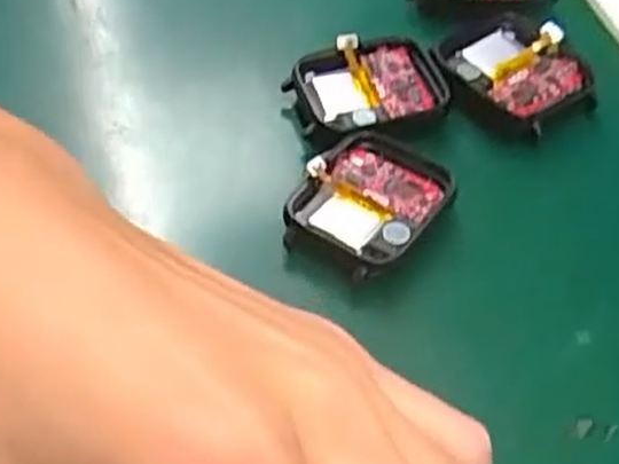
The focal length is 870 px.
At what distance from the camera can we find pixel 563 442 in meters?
0.214

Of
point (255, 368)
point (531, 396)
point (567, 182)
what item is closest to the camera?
point (255, 368)

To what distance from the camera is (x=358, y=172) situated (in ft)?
0.840

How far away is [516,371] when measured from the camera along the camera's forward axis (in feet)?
0.736

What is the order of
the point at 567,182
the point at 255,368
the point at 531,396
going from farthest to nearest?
the point at 567,182
the point at 531,396
the point at 255,368

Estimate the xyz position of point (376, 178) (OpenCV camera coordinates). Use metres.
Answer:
(0.018, -0.015, 0.255)

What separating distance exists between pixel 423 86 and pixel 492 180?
4.0 cm

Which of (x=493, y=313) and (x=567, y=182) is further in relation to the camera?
(x=567, y=182)

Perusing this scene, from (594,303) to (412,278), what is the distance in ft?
0.160

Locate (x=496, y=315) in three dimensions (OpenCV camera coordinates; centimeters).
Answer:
(4.8, 2.2, 23.3)

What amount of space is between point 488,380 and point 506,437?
0.015 m

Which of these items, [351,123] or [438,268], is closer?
[438,268]

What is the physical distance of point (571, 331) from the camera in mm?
234

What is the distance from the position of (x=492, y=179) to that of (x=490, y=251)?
0.026m

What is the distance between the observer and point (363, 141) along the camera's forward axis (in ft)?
0.859

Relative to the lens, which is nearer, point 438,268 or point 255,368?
point 255,368

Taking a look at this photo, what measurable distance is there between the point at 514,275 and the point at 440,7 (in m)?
0.112

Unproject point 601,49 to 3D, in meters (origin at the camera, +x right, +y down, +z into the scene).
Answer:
(0.092, -0.057, 0.298)

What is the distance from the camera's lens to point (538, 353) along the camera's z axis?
0.228m

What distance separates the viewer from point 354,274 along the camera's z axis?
0.769ft

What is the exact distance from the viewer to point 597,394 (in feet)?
0.730

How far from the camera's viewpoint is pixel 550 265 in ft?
0.806

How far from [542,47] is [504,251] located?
79 mm
